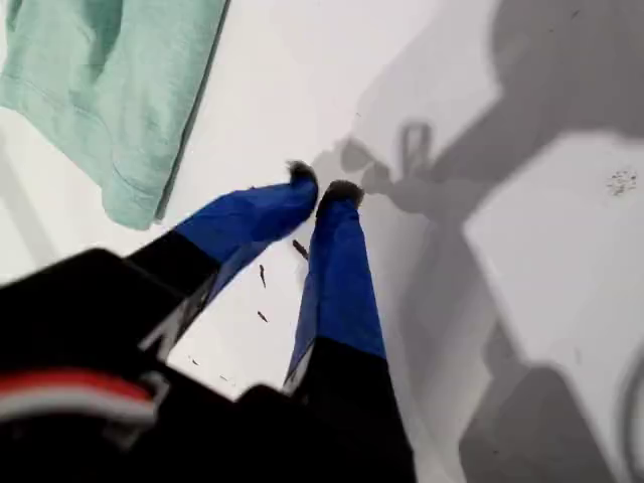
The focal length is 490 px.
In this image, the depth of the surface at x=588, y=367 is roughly 0.159 metres.
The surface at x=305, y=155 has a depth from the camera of 0.208 metres.
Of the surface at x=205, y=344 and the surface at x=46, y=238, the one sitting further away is the surface at x=46, y=238.
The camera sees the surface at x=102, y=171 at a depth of 0.278 metres.
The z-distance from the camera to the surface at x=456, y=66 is 0.167 metres.
